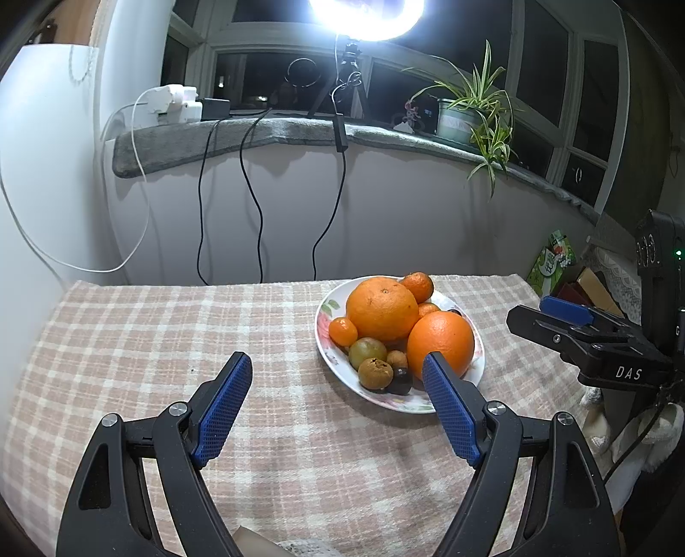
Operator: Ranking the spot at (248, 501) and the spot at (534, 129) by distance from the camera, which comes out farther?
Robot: the spot at (534, 129)
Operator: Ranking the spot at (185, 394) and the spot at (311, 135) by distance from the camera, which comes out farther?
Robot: the spot at (311, 135)
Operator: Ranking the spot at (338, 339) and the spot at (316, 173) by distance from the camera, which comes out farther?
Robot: the spot at (316, 173)
